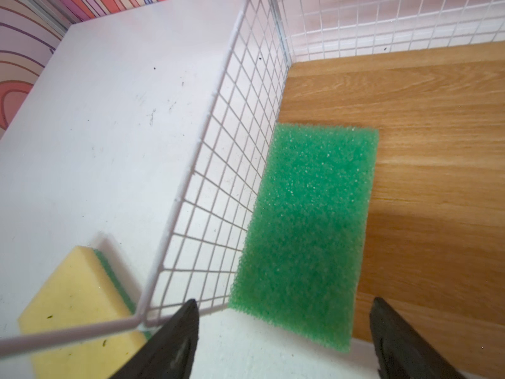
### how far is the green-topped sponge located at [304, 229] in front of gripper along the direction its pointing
3.7 centimeters

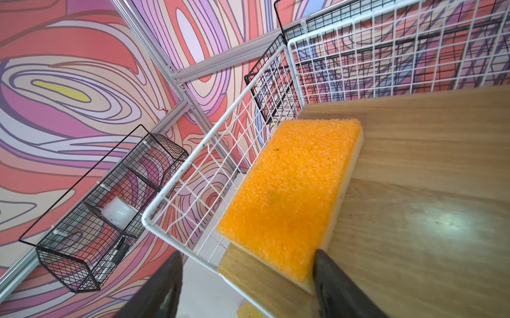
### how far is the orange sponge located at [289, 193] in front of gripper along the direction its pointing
3.5 centimeters

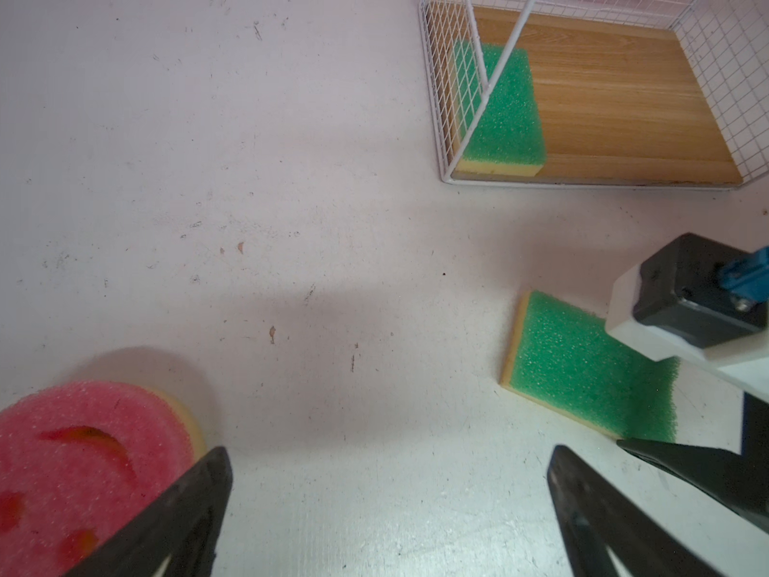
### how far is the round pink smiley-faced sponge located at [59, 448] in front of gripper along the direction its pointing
3.8 centimeters

